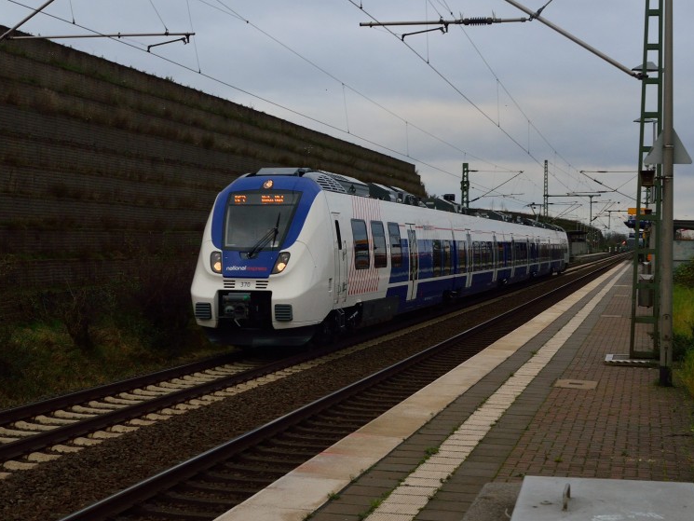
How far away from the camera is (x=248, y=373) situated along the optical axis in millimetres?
15460

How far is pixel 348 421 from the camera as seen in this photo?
11.5m

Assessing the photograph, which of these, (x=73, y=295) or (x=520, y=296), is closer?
(x=73, y=295)

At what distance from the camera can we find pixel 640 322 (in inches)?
626

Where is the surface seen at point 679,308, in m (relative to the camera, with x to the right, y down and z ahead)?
(7.95, 1.14, 24.11)

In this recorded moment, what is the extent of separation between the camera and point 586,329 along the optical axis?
75.7ft

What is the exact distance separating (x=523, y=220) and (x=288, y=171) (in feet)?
104

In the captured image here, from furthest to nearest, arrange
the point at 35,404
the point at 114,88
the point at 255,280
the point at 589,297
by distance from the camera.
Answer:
the point at 589,297, the point at 114,88, the point at 255,280, the point at 35,404

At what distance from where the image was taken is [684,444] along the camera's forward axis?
960 cm

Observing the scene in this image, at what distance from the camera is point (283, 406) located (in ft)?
40.7

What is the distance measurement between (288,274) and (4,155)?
839 cm

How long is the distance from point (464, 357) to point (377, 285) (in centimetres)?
356

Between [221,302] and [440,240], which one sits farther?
[440,240]

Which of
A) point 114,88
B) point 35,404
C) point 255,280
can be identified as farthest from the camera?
point 114,88

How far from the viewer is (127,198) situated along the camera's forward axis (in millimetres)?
26176

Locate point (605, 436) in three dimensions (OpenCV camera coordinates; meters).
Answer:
(2.55, 1.73, 9.89)

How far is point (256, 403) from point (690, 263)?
2789cm

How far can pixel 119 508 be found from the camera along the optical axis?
23.8 feet

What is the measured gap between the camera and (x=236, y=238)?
1737 centimetres

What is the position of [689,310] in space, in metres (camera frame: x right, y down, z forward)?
(7.75, 1.14, 22.82)

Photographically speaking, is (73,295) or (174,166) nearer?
(73,295)

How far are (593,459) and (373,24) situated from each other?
10.4 meters

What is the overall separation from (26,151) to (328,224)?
8.44 meters
